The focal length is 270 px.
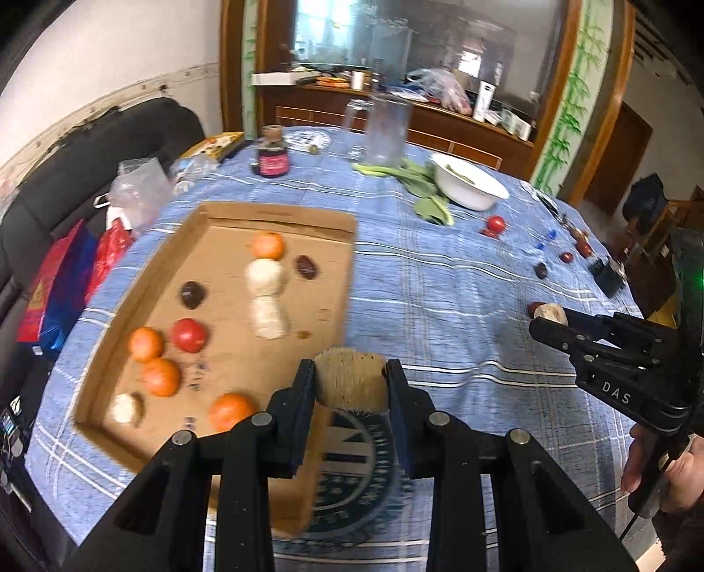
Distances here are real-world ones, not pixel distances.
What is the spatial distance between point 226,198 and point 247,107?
1.256m

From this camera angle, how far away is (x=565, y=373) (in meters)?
0.234

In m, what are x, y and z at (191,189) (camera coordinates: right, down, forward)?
(-0.263, -0.175, 0.365)

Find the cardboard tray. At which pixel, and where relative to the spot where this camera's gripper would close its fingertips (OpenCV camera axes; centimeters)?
[281,215], offset (-8.2, -13.0, 17.4)

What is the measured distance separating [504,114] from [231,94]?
51.51 inches

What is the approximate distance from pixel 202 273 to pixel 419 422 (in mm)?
274

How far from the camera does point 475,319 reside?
0.883ft

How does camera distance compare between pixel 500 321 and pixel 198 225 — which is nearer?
pixel 500 321

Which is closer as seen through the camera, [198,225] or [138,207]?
[198,225]

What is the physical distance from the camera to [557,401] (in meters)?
0.211

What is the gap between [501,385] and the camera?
0.724 ft

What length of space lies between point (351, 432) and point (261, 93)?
1.365 meters

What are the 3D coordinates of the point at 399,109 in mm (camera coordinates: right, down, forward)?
(82, -317, 376)

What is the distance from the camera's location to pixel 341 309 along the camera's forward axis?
0.255 m

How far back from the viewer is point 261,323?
0.684ft

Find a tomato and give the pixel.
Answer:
[189,336]

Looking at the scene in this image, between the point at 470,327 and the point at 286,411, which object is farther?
the point at 470,327

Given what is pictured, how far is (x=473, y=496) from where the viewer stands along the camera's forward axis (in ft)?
0.141

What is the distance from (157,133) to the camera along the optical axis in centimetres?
77.1
